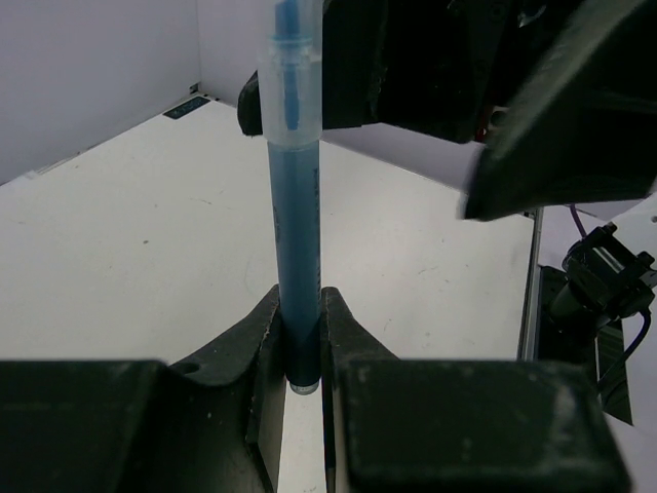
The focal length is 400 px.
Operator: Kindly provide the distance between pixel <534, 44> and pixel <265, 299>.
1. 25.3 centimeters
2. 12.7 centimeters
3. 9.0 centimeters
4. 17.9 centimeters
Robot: 2.
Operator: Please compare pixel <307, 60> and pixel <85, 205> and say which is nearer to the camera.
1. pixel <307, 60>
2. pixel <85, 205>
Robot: 1.
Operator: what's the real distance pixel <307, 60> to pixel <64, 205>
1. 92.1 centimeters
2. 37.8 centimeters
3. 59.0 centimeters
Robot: 3.
